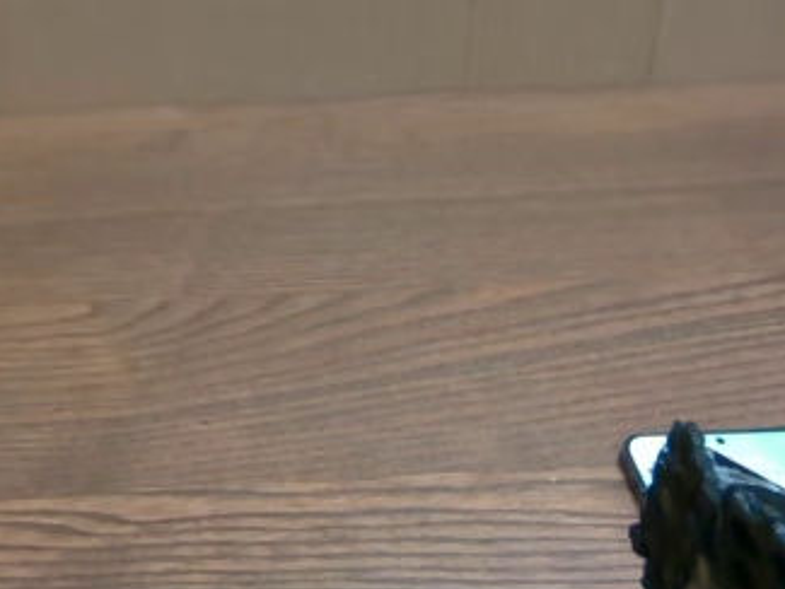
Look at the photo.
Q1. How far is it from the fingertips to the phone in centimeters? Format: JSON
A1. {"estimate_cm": 28}

